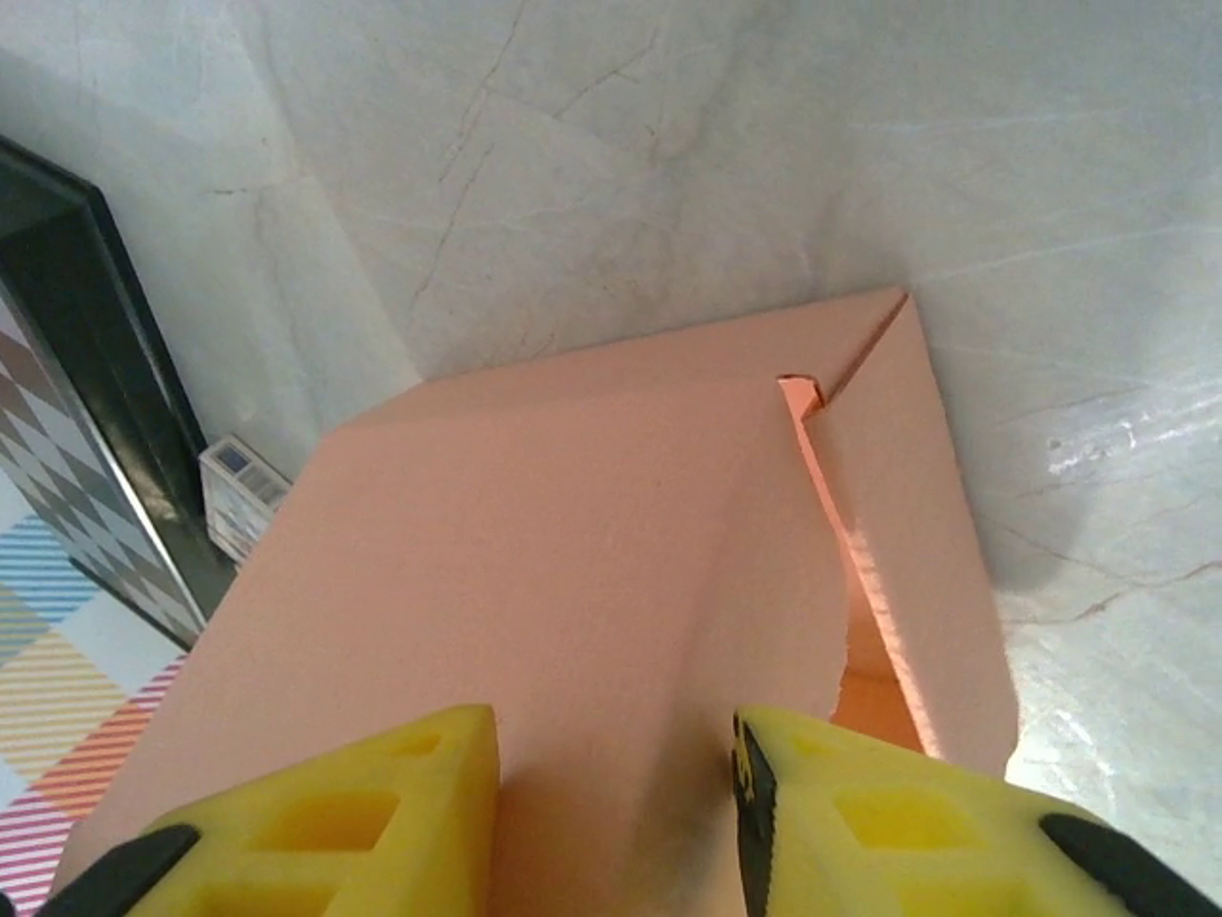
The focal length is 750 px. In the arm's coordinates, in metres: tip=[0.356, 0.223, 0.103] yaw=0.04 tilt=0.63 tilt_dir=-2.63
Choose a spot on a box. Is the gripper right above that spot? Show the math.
Box: at (554, 554)
Going straight down, the gripper lands at: (614, 744)
Offset right in the picture: about -0.023 m
Offset up in the picture: about 0.001 m
Picture right, in the arm's axes = (cos(yaw), sin(yaw)) = (cos(0.04), sin(0.04)) = (0.999, 0.040)
Picture up, in the arm's axes = (-sin(yaw), cos(yaw)) = (-0.040, 0.999)
Move = offset right * picture right + offset up * picture up = -0.023 * (0.999, 0.040) + 0.001 * (-0.040, 0.999) = (-0.023, 0.000) m
New position = tip + move = (0.356, 0.223) + (-0.023, 0.000) = (0.333, 0.223) m
Distance to move = sqrt((-0.023)^2 + 0.000^2) = 0.023 m
Lined up (within 0.02 m)? 0.023 >= 0.02, so no
